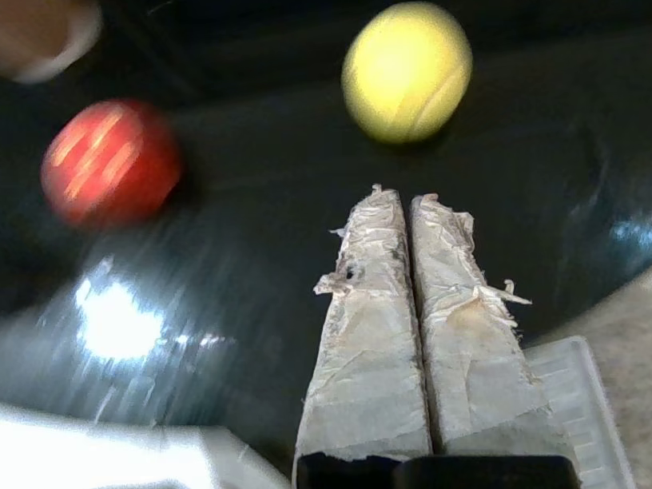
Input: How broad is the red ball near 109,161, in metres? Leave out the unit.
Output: 0.097
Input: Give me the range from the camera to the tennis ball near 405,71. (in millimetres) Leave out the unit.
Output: 272
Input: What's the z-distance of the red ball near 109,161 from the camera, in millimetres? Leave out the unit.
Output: 284
